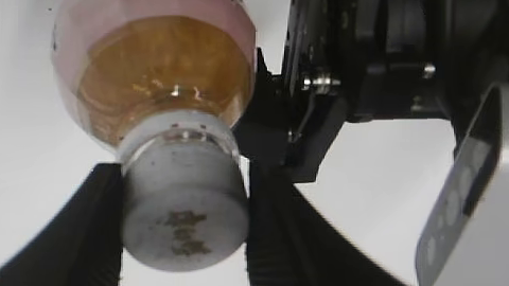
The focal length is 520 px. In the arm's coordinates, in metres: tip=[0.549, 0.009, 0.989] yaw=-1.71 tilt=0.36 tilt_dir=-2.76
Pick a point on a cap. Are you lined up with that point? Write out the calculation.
Cap: pixel (185, 222)
Going straight down, the gripper lands at: (187, 206)
Error right in the image: about -0.003 m
Error up in the image: about 0.009 m (as if seen from straight overhead; perspective puts the point's pixel below the landing spot)
Image right, in the arm's axes = (cos(yaw), sin(yaw)) = (cos(-1.71), sin(-1.71)) = (-0.139, -0.990)
Image up, in the arm's axes = (-sin(yaw), cos(yaw)) = (0.990, -0.139)
Move = error right * image right + error up * image up = -0.003 * (-0.139, -0.990) + 0.009 * (0.990, -0.139) = (0.009, 0.002) m
Goal = tip + move = (0.549, 0.009) + (0.009, 0.002) = (0.558, 0.011) m
Distance to move = sqrt(0.009^2 + 0.002^2) = 0.009 m
Lined up (within 0.02 m)? 0.009 < 0.02, so yes
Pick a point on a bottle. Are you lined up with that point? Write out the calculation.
Bottle: pixel (159, 64)
Going straight down, the gripper lands at: (187, 206)
Error right in the image: about -0.002 m
Error up in the image: about 0.018 m
Image right, in the arm's axes = (cos(yaw), sin(yaw)) = (cos(-1.71), sin(-1.71)) = (-0.139, -0.990)
Image up, in the arm's axes = (-sin(yaw), cos(yaw)) = (0.990, -0.139)
Move = error right * image right + error up * image up = -0.002 * (-0.139, -0.990) + 0.018 * (0.990, -0.139) = (0.018, -0.001) m
Goal = tip + move = (0.549, 0.009) + (0.018, -0.001) = (0.567, 0.008) m
Distance to move = sqrt(0.018^2 + (-0.001)^2) = 0.018 m
Lined up (within 0.02 m)? 0.018 < 0.02, so yes
